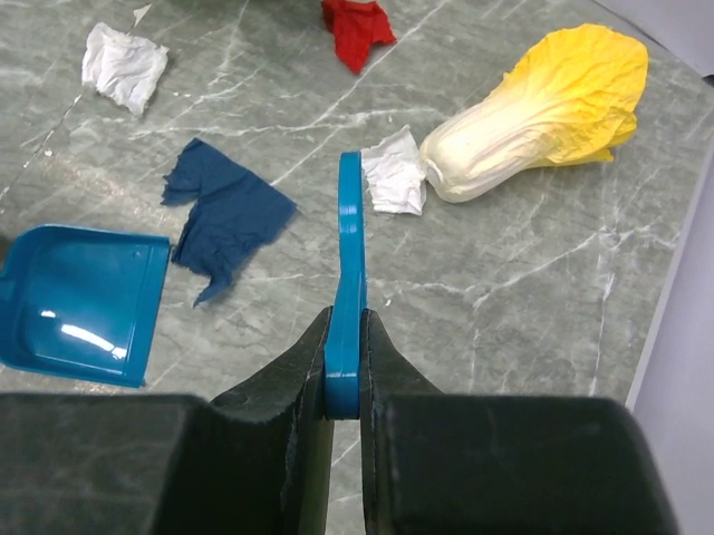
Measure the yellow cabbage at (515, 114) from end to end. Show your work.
Physical size ≈ 19.9 cm
Edge pixels: (424, 140), (646, 77)
Apparent size = √((646 - 424)² + (140 - 77)²) = 231 px
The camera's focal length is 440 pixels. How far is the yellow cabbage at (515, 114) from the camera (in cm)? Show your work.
Depth = focal length × physical size / apparent size = 440 × 19.9 / 231 = 37.9 cm
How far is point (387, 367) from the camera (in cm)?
9.1
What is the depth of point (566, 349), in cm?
43.3
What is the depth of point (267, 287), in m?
0.39
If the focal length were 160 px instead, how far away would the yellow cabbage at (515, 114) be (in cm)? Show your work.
Depth = focal length × physical size / apparent size = 160 × 19.9 / 231 = 13.8 cm
